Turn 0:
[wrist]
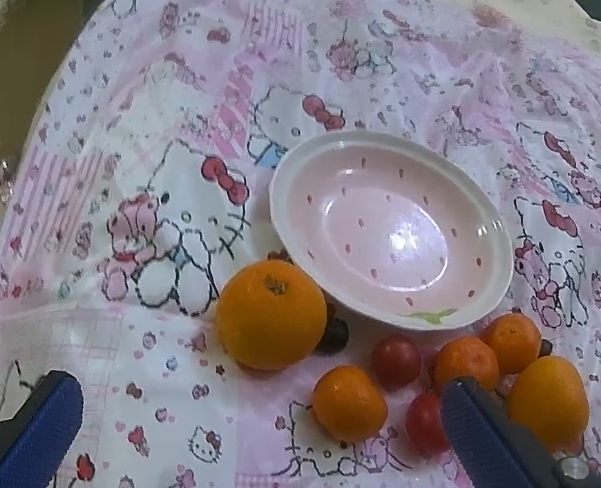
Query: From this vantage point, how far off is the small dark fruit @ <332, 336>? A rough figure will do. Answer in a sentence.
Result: That's 25 cm.
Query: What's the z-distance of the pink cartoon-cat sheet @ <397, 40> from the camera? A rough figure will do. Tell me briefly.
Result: Roughly 56 cm.
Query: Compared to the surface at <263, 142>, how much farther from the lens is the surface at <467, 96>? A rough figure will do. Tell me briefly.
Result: 12 cm more distance.
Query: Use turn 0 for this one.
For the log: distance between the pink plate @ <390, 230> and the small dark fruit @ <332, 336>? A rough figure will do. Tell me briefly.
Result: Roughly 12 cm.
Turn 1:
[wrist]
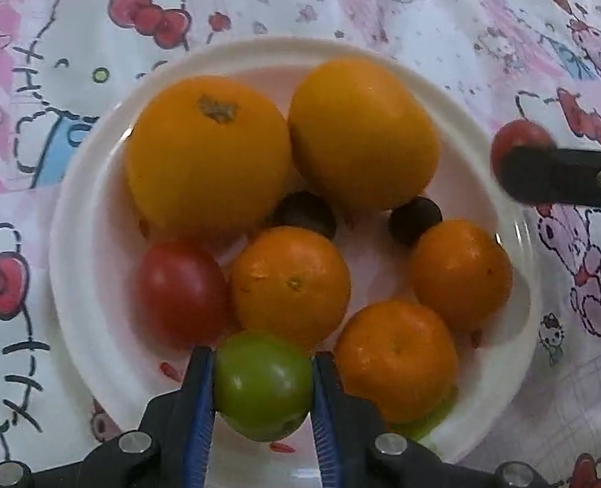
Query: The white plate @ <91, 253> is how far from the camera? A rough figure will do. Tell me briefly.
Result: Depth: 14 cm.
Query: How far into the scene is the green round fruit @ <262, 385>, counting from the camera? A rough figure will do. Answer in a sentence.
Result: The camera is 10 cm from the green round fruit @ <262, 385>.
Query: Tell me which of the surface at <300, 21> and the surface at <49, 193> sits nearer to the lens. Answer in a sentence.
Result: The closer one is the surface at <49, 193>.
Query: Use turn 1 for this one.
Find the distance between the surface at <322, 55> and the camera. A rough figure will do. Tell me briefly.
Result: Close to 19 cm.
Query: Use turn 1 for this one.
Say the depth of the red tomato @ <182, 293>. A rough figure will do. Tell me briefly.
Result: Looks like 14 cm.
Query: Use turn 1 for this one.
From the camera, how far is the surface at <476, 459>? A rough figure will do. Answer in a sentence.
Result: The depth is 16 cm.
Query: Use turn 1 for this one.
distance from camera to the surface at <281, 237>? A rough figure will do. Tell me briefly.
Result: Looks like 14 cm.
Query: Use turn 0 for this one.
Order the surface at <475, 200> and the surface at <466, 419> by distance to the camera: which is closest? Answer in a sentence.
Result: The nearer one is the surface at <466, 419>.
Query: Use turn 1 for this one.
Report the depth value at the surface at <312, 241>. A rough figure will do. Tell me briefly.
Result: Depth: 14 cm.
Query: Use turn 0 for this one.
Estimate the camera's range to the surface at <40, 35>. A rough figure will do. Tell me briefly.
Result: About 60 cm from the camera.
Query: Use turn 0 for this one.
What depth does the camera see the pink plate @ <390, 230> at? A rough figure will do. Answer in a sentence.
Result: It's 34 cm away.
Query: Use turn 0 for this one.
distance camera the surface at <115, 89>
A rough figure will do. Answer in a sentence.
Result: The camera is 37 cm from the surface at <115, 89>.
